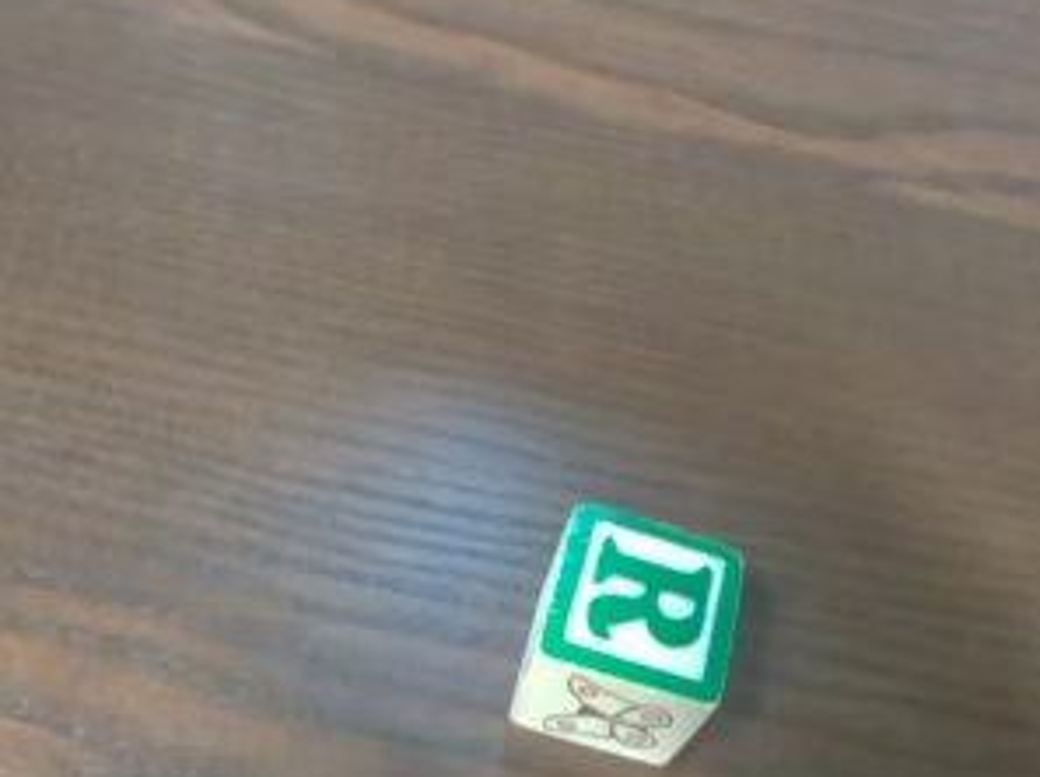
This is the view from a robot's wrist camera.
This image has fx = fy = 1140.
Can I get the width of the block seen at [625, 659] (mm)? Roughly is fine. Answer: Roughly 31 mm
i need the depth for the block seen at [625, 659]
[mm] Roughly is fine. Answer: Roughly 177 mm
